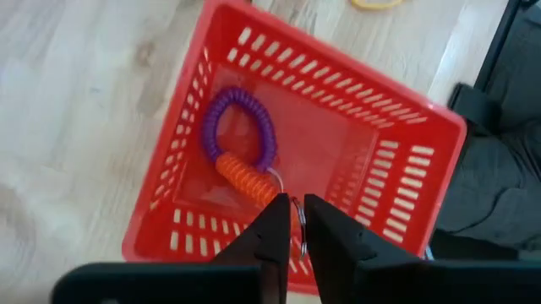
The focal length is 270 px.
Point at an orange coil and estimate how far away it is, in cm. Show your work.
Position in the image: (247, 180)
Endpoints: (236, 189), (253, 169)
Size in pixels = sqrt((253 - 236)**2 + (189 - 169)**2) = 26 px
Actual size ~ 1.4 cm
Distance = focal length * actual size / size in pixels = 270 * 1.4 / 26 = 14.5 cm
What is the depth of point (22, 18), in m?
0.123
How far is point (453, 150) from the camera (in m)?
0.146
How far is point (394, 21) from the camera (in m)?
0.193
